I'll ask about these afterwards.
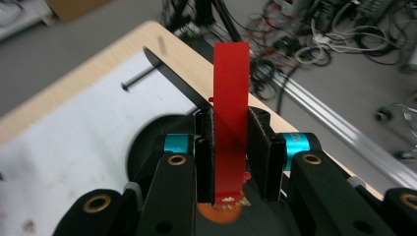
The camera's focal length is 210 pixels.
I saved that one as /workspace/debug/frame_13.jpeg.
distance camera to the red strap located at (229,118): 0.10 m
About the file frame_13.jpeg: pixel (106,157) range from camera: 0.37 m
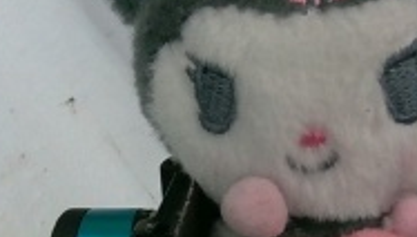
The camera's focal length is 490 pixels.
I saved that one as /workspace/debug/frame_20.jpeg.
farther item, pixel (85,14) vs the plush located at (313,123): pixel (85,14)
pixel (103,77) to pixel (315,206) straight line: 0.30 m
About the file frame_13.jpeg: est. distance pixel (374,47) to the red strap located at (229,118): 1.46 m
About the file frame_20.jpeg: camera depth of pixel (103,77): 0.35 m
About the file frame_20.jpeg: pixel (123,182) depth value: 0.32 m
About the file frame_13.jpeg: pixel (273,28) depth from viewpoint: 1.33 m
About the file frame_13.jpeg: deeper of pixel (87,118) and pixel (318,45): pixel (318,45)
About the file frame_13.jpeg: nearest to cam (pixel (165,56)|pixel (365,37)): pixel (165,56)
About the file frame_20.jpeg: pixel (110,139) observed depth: 0.33 m
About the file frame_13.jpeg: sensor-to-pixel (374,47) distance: 1.18 m
